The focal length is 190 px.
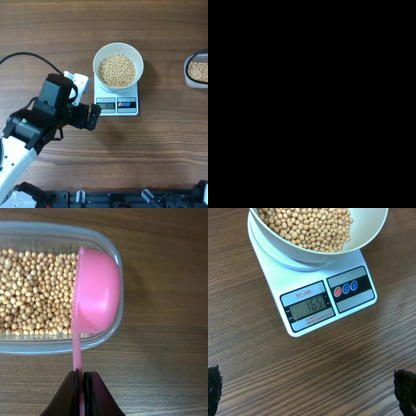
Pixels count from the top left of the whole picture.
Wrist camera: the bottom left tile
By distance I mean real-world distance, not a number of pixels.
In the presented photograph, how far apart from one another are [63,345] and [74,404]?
111 millimetres

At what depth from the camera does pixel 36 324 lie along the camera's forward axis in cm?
20.0

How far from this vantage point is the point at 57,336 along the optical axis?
19.7 cm

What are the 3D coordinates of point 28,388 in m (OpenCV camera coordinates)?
(-0.095, 0.096, 0.225)

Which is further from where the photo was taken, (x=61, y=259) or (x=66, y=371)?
(x=66, y=371)

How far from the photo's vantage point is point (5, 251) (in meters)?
0.18

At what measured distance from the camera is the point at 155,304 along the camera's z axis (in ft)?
0.92

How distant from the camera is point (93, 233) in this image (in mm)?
181

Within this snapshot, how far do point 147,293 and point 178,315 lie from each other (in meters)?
0.06

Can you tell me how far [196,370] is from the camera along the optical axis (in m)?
0.30

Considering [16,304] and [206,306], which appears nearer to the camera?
[16,304]

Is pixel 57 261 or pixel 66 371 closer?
pixel 57 261

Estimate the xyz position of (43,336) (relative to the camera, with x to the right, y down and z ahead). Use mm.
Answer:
(-64, 25, 193)

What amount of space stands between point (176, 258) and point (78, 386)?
0.27m

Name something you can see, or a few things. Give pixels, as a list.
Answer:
- pink scoop (96, 289)

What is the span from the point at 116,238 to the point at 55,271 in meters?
0.11

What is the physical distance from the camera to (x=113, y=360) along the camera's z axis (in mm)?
259

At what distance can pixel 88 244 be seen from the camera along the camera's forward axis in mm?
190
